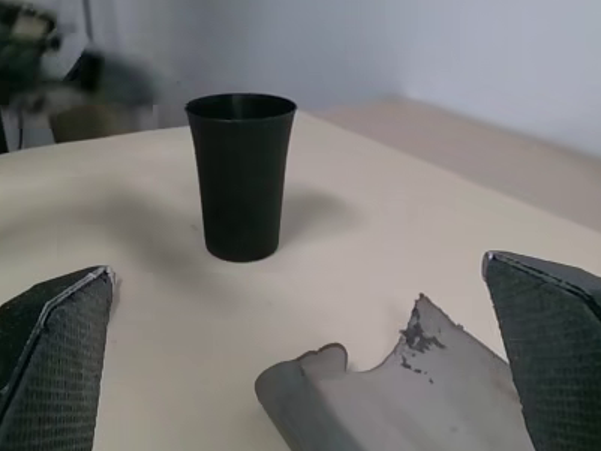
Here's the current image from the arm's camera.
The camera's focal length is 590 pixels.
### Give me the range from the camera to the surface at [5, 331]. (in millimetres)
Approx. 69 mm

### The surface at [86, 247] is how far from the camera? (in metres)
Approx. 0.457 m

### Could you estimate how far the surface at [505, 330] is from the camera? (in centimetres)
Approx. 9.9 cm

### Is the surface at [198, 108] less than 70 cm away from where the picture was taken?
Yes

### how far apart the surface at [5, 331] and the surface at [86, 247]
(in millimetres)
Approx. 410 mm

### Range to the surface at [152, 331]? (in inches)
Approx. 14.3 in

